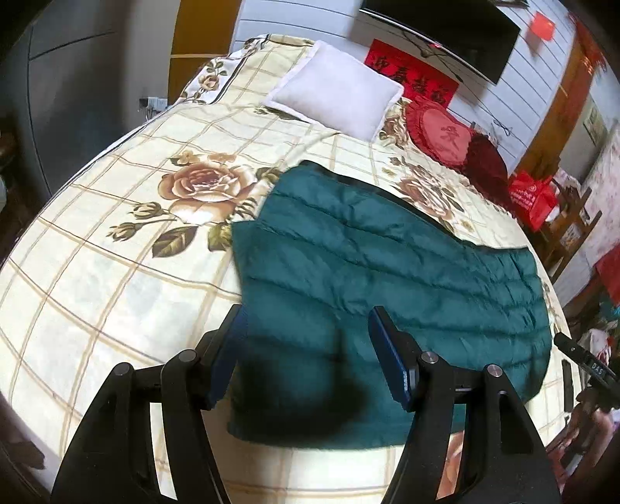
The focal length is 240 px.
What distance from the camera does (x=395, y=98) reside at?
0.756 meters

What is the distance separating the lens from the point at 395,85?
73.3 cm

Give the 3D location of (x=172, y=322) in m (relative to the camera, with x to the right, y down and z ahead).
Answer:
(-0.138, 0.070, 0.210)

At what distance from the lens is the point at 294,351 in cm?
14.7

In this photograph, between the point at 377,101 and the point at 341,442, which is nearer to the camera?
the point at 341,442

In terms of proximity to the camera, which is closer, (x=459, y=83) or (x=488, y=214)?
(x=488, y=214)

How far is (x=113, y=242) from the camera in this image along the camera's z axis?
240 millimetres

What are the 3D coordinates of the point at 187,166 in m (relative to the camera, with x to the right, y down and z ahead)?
(-0.220, -0.161, 0.379)

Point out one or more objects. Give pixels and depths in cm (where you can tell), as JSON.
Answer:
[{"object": "red heart cushion", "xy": [442, 131], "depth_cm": 92.4}, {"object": "TV", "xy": [438, 35]}, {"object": "red bag", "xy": [533, 197]}, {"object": "dark red cushion", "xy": [488, 163], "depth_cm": 98.7}, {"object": "white pillow", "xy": [333, 89], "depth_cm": 65.2}]

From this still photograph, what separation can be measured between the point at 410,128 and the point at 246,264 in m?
1.127

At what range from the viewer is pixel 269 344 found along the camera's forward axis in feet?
0.477

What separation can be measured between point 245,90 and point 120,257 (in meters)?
0.753

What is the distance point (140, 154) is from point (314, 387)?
49.9cm

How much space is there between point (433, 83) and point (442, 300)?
1222mm

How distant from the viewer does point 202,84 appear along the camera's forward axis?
638mm

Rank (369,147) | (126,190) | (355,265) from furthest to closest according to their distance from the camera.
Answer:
1. (369,147)
2. (126,190)
3. (355,265)

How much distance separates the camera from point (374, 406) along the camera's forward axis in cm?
13.8

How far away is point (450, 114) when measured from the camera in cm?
92.0
